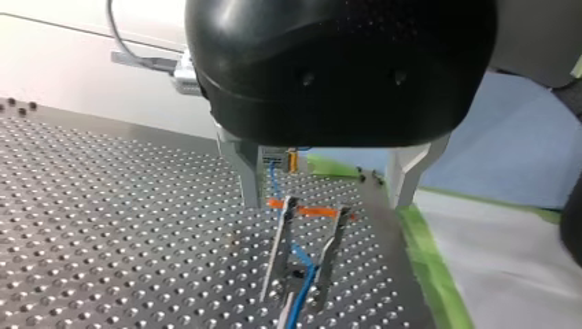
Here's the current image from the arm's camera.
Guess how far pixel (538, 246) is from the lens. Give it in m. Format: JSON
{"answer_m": 0.595}
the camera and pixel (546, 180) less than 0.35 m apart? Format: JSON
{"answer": false}
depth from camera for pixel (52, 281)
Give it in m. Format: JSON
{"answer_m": 0.328}
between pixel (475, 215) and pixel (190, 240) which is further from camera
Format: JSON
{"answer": "pixel (475, 215)"}
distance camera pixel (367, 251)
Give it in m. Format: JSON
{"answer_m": 0.467}
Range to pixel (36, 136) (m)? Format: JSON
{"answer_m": 0.534}
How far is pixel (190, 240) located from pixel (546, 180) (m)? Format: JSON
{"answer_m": 0.681}
